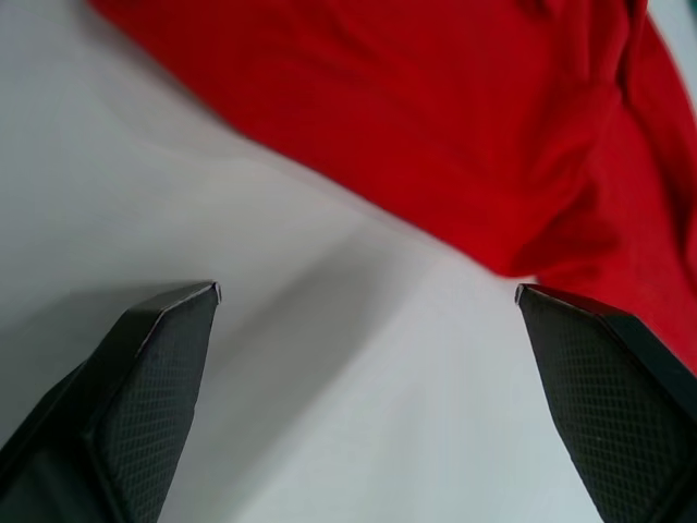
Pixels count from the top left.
depth of point x=101, y=53: 9.0 centimetres
point x=576, y=64 distance from viewpoint: 20.3 centimetres
point x=344, y=327 vs point x=7, y=315 closest: Point x=7, y=315
distance between point x=599, y=461 and point x=636, y=46: 26.2 centimetres
point x=599, y=461 depth value: 6.9 centimetres
point x=603, y=114 depth: 20.1 centimetres
point x=636, y=46 z-depth: 24.2 centimetres
